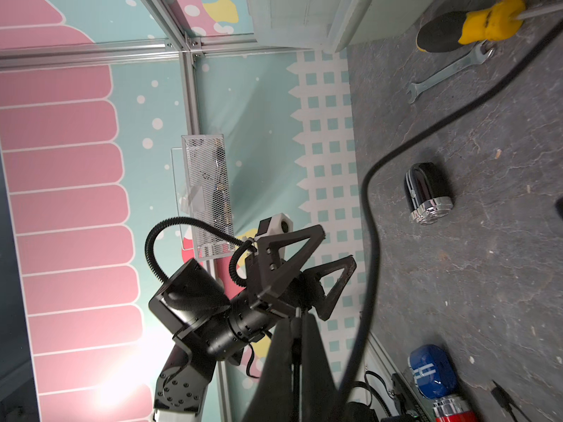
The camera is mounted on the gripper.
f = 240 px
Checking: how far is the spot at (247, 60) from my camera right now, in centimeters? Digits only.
65.2
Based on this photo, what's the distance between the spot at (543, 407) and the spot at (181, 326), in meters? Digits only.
0.362
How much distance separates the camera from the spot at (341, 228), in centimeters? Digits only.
68.4
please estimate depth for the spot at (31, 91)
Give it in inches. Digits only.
25.8
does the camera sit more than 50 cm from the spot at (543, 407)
no
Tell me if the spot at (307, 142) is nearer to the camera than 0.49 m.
no
